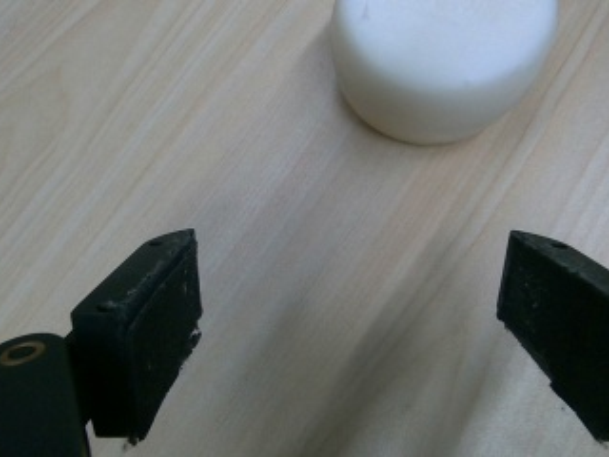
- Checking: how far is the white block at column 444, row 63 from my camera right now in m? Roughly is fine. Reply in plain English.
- The white block at column 444, row 63 sits about 0.11 m away.
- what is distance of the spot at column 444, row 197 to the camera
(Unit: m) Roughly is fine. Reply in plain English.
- The camera is 0.14 m from the spot at column 444, row 197.
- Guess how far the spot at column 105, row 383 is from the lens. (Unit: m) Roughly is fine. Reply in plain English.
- The spot at column 105, row 383 sits about 0.07 m away.
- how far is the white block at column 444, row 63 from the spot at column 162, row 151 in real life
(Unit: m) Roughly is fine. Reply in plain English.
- About 0.10 m apart.
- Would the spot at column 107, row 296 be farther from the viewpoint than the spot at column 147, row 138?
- Nope
